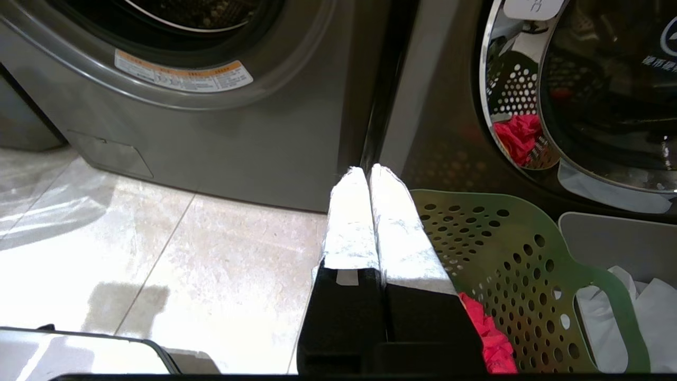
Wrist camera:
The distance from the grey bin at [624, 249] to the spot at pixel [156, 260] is 0.877 m.
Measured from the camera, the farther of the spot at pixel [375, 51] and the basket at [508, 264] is the basket at [508, 264].
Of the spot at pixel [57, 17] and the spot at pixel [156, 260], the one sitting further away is the spot at pixel [156, 260].
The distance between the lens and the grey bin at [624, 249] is 0.565 m.
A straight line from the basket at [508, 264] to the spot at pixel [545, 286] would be 0.092 m long.
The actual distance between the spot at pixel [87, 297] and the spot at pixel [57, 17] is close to 0.498 m.
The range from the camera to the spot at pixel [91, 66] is 0.565 m.
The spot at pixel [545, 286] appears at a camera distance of 0.486 m.
